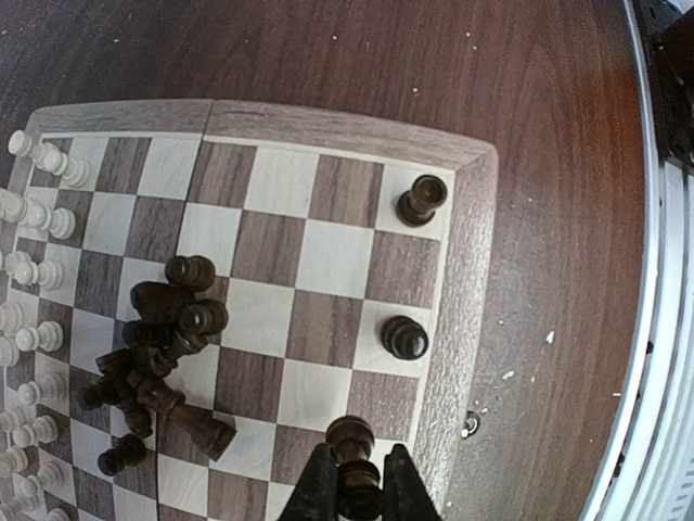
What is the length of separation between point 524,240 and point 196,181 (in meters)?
0.171

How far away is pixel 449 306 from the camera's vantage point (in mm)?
157

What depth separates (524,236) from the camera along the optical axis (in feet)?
0.611

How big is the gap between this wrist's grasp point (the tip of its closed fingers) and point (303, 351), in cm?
6.7

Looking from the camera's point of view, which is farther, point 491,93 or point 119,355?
point 491,93

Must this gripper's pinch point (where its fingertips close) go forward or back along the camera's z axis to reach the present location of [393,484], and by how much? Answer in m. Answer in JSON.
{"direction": "back", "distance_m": 0.021}

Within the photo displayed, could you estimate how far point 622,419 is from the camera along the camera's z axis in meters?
0.180

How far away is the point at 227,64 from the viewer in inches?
7.41

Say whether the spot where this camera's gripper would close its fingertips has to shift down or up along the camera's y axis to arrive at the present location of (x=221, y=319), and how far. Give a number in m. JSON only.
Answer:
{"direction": "up", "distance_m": 0.032}

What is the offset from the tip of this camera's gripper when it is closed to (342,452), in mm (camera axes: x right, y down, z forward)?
(-6, 3, 10)

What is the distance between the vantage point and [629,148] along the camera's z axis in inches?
7.66

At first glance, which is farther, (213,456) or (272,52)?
(272,52)

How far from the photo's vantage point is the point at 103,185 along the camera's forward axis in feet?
0.508

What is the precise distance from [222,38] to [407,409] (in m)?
0.237

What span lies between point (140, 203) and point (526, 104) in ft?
0.734

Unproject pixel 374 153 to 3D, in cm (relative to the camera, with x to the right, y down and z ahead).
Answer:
(0.8, -5.3, 16.0)

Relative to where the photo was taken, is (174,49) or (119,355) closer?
(119,355)

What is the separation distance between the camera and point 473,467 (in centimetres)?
17.6

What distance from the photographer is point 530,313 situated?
18.3 centimetres

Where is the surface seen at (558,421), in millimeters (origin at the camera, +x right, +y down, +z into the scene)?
(118, 88, 179)

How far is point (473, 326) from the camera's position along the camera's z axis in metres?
0.157

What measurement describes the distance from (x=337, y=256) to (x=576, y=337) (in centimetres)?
14.4

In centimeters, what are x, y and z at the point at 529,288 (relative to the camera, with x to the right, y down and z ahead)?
(9.4, 1.0, 18.4)

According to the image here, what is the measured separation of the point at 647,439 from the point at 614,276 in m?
0.121

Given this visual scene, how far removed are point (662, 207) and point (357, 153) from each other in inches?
8.49
